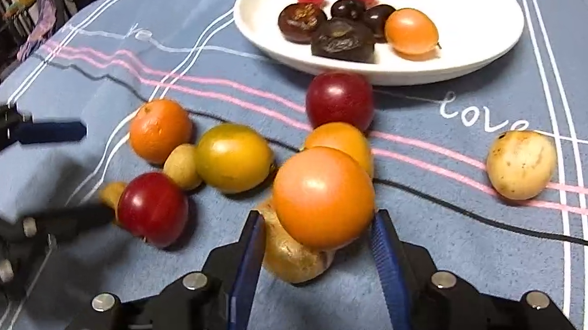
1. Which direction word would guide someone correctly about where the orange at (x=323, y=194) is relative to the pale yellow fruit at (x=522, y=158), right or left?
Left
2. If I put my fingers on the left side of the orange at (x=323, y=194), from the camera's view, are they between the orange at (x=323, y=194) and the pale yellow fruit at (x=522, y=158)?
No
